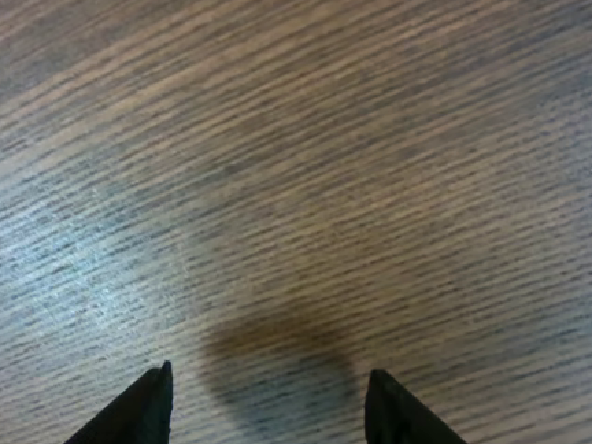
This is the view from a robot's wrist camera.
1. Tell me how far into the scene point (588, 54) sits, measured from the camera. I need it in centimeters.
It's about 9.4 cm away.
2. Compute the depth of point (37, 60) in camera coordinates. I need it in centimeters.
Roughly 10.4 cm.
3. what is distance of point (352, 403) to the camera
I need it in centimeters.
Somewhere near 10.4 cm.
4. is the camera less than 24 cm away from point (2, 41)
Yes
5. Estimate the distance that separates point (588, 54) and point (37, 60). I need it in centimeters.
Just about 12.3 cm.
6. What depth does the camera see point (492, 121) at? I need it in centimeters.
Depth: 9.7 cm.
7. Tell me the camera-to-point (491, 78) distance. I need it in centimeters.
Approximately 9.6 cm.
